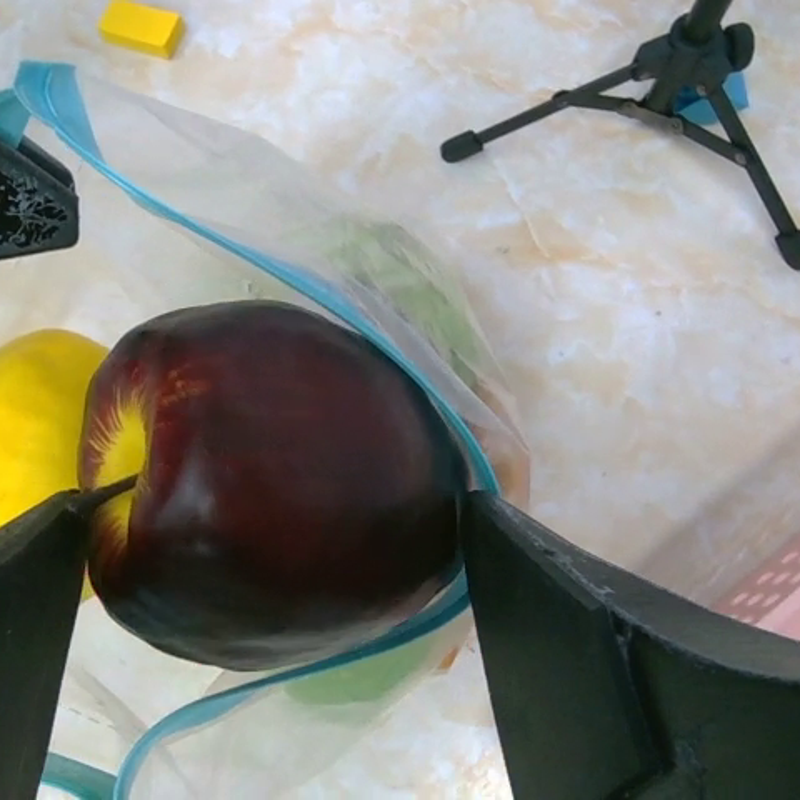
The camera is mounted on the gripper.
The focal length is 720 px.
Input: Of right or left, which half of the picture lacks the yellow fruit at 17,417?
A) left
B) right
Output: B) right
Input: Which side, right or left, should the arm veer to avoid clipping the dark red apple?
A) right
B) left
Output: A) right
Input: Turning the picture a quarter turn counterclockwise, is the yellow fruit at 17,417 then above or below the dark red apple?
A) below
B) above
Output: A) below
